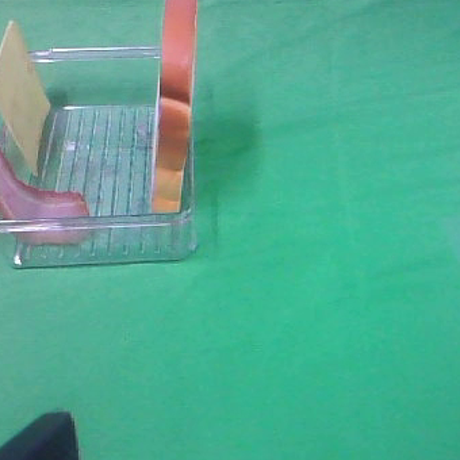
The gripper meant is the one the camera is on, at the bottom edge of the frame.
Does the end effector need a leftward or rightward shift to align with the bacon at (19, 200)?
left

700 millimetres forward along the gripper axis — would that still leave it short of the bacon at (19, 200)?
no

